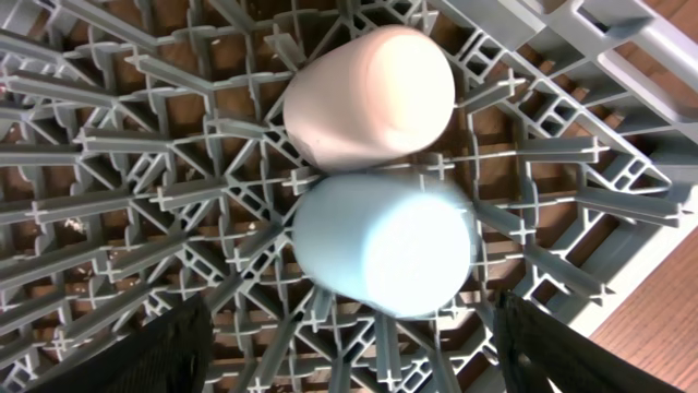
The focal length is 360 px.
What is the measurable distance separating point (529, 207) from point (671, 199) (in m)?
0.089

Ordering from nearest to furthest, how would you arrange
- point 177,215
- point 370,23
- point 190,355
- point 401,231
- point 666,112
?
point 190,355 < point 401,231 < point 666,112 < point 370,23 < point 177,215

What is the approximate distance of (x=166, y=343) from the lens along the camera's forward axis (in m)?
0.075

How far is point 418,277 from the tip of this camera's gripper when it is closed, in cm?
6.8

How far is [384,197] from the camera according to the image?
6.38 inches

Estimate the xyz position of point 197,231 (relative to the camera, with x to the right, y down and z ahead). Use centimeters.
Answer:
(-11.4, 2.8, 27.2)

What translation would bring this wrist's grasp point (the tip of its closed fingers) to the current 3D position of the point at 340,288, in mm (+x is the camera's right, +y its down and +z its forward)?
(-2, 13, 87)

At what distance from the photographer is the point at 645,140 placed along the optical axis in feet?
0.796

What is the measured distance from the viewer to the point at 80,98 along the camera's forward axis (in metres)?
0.236

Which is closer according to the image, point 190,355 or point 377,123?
point 190,355

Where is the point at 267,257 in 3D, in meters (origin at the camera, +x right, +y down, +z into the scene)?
(-0.059, 0.047, 0.270)

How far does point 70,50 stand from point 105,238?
146mm

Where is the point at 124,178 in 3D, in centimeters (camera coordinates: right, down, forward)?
(-16.8, -1.2, 26.7)

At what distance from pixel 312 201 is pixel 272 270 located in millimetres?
98

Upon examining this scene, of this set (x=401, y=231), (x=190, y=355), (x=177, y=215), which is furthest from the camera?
(x=177, y=215)

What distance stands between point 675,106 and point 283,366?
11.93 inches

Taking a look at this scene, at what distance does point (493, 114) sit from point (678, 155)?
11.5cm

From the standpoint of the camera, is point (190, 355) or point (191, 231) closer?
point (190, 355)

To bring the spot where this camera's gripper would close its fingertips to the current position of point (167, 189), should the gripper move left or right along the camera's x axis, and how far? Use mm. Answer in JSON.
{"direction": "left", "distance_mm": 100}

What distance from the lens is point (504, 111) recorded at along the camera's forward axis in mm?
252

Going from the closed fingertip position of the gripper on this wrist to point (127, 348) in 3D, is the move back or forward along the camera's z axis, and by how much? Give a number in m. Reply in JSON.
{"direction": "back", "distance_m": 0.028}

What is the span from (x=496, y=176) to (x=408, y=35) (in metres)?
0.141

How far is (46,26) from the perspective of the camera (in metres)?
0.259

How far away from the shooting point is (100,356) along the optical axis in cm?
6.4

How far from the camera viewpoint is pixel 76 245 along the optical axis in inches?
10.77

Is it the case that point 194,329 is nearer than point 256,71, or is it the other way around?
point 194,329

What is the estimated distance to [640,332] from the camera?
0.268 m
